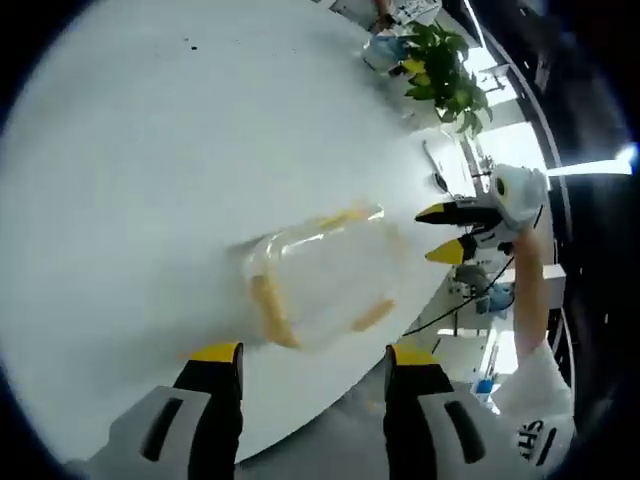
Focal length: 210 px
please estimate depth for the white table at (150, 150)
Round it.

15 centimetres

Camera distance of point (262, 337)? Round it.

21 centimetres

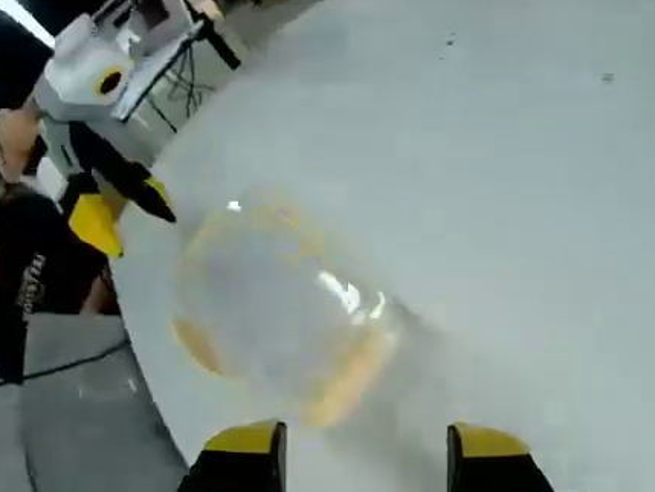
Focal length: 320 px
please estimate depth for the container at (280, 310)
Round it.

29 centimetres

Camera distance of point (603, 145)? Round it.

20 centimetres

